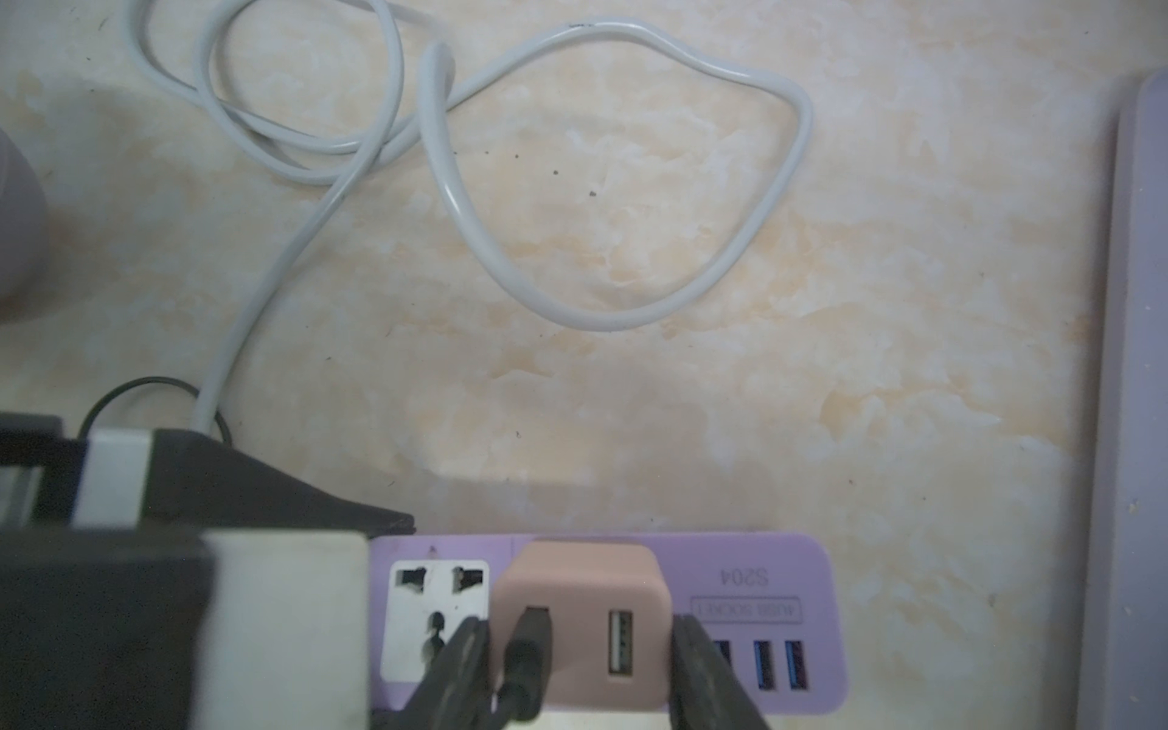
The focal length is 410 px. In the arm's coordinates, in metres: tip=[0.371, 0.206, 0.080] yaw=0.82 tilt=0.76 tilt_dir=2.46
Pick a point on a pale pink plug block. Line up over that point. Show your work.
Pale pink plug block: pixel (581, 588)
Spot straight below the gripper: (581, 615)
Gap right in the picture ≈ 0.001 m
Gap up in the picture ≈ 0.008 m
Picture right, in the arm's axes = (cos(yaw), sin(yaw)) = (cos(0.82), sin(0.82)) = (0.682, 0.731)
Picture up, in the arm's axes = (-sin(yaw), cos(yaw)) = (-0.731, 0.682)
Move = gap right × picture right + gap up × picture up = 0.001 × (0.682, 0.731) + 0.008 × (-0.731, 0.682) = (-0.005, 0.006) m
New position = tip + move = (0.371, 0.206) + (-0.005, 0.006) = (0.366, 0.212) m
Distance to move = √((-0.005)² + 0.006²) = 0.008 m
Lined up to begin with (within 0.02 m)? 0.008 < 0.02, so yes
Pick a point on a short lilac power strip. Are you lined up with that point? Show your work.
Short lilac power strip: pixel (759, 606)
Spot straight below the gripper: (581, 615)
Gap right in the picture ≈ 0.049 m
Gap up in the picture ≈ -0.002 m
Picture right, in the arm's axes = (cos(yaw), sin(yaw)) = (cos(0.82), sin(0.82)) = (0.682, 0.731)
Picture up, in the arm's axes = (-sin(yaw), cos(yaw)) = (-0.731, 0.682)
Move = gap right × picture right + gap up × picture up = 0.049 × (0.682, 0.731) + (-0.002) × (-0.731, 0.682) = (0.035, 0.034) m
New position = tip + move = (0.371, 0.206) + (0.035, 0.034) = (0.406, 0.240) m
Distance to move = √(0.035² + 0.034²) = 0.049 m
Lined up (within 0.02 m)? 0.049 ≥ 0.02, so no
